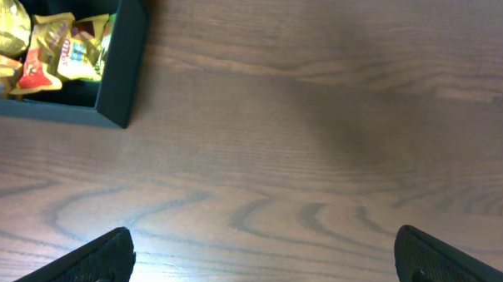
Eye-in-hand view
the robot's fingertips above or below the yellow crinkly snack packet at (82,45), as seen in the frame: below
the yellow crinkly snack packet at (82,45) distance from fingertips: 38.5 centimeters
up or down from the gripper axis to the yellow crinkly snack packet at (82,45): up
